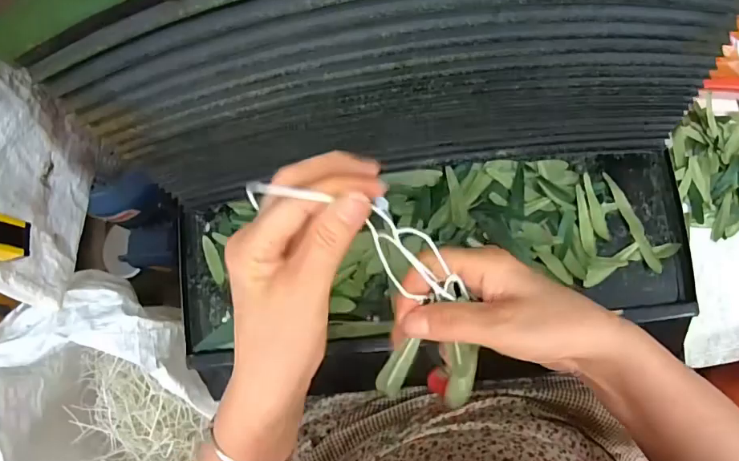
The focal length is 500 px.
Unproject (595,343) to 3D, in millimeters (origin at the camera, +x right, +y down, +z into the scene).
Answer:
(126, 59, 251)

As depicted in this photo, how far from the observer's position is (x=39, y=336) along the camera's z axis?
453 mm

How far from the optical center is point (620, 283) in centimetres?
42.1

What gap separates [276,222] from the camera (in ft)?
0.774

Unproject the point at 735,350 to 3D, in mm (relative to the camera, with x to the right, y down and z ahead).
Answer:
(391, 106, 409)

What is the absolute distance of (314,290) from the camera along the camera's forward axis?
23.3 cm

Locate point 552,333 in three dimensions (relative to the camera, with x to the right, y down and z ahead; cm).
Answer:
(9.9, 5.3, 25.0)

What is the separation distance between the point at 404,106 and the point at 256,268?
0.619 feet

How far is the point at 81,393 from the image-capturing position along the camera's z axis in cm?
65.1

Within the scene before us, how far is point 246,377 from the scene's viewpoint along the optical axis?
0.247 meters

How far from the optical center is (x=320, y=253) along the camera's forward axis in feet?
0.762

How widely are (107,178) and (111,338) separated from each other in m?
0.238

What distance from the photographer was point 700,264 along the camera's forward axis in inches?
17.17

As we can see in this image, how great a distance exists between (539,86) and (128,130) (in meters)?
0.310

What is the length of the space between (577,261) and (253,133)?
0.984ft

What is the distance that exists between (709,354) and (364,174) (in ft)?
1.386

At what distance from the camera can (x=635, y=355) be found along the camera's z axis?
9.88 inches
